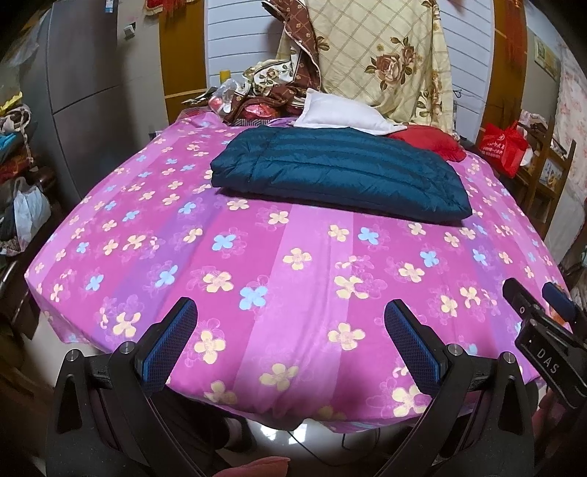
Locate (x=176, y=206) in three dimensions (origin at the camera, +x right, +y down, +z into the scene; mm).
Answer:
(-234, -68, 418)

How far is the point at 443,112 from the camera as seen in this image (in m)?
0.768

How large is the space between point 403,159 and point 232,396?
50.9 cm

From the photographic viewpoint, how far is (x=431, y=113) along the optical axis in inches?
32.34

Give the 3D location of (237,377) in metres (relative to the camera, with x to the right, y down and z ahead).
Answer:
(-0.056, 0.146, 0.203)

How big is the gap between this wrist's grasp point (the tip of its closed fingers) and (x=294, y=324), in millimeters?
138

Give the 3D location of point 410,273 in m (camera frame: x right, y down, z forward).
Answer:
(0.182, 0.052, 0.306)

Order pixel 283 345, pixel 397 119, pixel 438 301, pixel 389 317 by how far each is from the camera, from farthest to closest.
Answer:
1. pixel 397 119
2. pixel 438 301
3. pixel 283 345
4. pixel 389 317

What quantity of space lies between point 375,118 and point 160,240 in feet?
2.729

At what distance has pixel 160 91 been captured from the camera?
108.5 cm

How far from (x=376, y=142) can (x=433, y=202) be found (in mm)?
186

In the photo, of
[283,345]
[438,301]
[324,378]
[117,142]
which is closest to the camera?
[324,378]

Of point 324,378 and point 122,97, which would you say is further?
point 122,97

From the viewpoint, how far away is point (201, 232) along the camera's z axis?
0.361 meters

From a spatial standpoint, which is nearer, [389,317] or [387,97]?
[389,317]

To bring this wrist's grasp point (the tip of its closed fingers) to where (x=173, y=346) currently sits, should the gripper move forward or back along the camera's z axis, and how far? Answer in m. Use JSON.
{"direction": "back", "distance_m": 0.051}

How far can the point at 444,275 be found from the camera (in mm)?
302

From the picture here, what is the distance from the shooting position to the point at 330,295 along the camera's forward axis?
282 mm

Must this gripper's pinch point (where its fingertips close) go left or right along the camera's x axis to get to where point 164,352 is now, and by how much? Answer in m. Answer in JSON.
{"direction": "left", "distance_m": 0.050}

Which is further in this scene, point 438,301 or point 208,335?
point 438,301

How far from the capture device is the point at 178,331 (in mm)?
86

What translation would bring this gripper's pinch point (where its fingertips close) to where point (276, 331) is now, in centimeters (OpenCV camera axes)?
(-1.6, 7.1, 11.5)

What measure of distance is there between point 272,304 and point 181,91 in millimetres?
1471

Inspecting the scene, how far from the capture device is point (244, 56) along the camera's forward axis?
953 millimetres

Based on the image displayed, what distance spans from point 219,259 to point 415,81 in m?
1.210

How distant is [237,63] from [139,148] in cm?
102.4

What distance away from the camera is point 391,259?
0.328 m
